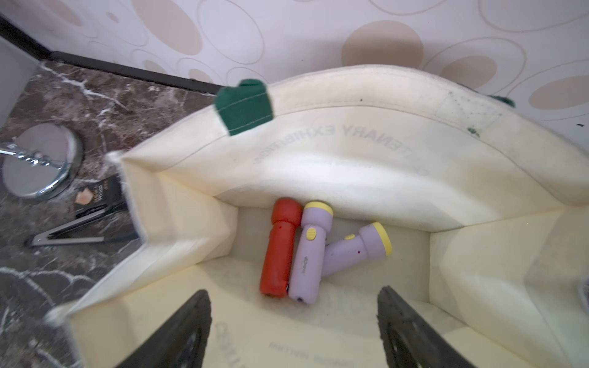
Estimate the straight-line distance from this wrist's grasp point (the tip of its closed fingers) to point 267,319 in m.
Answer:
0.160

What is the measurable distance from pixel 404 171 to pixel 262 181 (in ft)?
0.546

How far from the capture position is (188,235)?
165 mm

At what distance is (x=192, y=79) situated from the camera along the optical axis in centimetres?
44.1

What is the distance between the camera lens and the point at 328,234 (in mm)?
321

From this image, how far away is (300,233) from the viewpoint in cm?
30.3

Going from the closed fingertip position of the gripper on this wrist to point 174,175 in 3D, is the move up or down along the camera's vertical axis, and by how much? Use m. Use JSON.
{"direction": "up", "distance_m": 0.056}

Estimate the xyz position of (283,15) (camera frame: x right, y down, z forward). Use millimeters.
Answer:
(-13, -200, 265)

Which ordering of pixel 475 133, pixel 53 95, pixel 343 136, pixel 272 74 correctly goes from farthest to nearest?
1. pixel 53 95
2. pixel 272 74
3. pixel 343 136
4. pixel 475 133

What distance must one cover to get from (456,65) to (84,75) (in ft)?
2.277

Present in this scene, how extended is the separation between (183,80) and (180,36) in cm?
10.6

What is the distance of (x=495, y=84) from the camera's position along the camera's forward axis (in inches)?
10.50

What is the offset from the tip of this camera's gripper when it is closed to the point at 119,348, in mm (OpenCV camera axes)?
(-107, 44, 31)

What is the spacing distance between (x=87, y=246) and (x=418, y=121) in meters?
0.530

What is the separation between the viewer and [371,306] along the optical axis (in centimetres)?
26.6

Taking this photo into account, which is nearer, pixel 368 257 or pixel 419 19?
pixel 419 19

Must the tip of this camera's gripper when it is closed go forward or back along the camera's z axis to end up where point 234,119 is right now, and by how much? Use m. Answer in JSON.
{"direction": "forward", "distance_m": 0.058}

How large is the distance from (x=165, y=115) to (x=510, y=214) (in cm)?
51.3

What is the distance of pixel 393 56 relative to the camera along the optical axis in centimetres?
27.3

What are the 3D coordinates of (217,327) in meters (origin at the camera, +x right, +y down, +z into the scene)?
(-0.073, 0.131, 0.199)

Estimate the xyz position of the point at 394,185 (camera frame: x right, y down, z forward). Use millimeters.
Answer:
(119, 3, 242)

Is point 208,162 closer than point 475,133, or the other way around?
point 475,133

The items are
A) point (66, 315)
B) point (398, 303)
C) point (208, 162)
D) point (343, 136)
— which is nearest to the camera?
point (398, 303)

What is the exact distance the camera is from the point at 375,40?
0.260 meters

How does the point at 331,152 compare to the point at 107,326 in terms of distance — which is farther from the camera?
the point at 331,152

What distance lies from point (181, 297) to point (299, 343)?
0.402ft

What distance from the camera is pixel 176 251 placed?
0.158 m
